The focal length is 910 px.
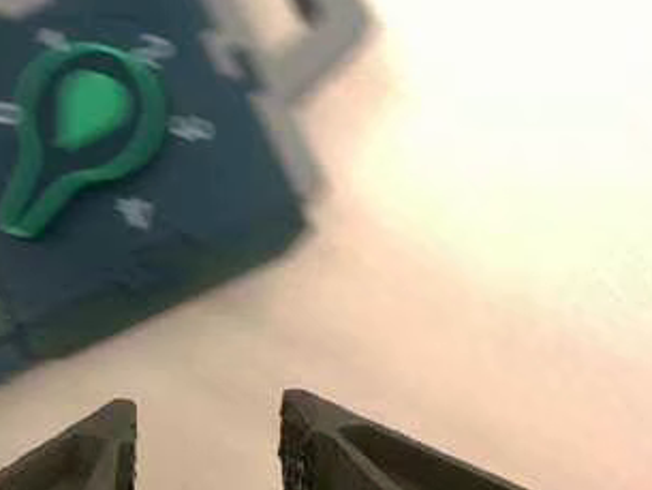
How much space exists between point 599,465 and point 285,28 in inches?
8.67

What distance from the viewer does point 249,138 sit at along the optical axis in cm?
29.5

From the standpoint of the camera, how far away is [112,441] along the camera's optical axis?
11.2 cm

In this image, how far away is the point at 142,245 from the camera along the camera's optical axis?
286mm

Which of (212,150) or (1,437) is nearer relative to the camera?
(212,150)

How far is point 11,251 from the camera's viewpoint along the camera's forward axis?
28.0cm

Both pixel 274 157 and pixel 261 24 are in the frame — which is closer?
pixel 274 157

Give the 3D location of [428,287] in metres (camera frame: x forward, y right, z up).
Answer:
(0.388, 0.040, -0.018)

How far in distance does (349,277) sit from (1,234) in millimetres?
154

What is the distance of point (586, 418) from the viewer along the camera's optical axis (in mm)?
392

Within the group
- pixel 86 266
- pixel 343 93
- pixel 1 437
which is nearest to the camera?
pixel 86 266

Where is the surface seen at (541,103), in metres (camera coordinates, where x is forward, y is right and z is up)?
(0.404, 0.087, 0.059)

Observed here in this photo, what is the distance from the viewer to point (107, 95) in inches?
10.60

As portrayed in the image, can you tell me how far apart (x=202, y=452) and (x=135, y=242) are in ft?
0.390

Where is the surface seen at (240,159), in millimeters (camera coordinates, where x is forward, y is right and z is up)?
(294, -28, 28)

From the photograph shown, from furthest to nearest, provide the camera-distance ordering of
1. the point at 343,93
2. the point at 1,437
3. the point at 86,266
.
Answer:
the point at 343,93
the point at 1,437
the point at 86,266

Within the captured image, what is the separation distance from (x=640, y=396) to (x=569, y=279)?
2.17 inches

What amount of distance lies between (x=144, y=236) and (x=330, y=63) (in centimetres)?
8.3

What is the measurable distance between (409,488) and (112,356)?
0.282 meters

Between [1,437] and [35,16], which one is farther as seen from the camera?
[1,437]

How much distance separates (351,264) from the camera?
0.385 meters

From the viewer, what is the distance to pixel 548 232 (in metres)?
0.398

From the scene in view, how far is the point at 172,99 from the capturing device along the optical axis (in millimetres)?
293
